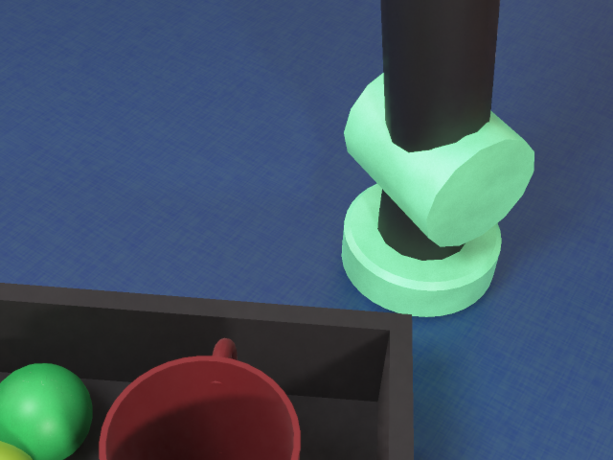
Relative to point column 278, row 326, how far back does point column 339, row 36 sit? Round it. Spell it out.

thirty-two centimetres

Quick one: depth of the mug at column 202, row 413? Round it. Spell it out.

forty-eight centimetres

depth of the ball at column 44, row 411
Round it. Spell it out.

forty-nine centimetres

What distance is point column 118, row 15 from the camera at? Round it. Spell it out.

eighty-five centimetres

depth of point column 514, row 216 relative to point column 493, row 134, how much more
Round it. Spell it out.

sixteen centimetres

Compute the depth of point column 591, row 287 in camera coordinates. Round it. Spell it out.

sixty-four centimetres

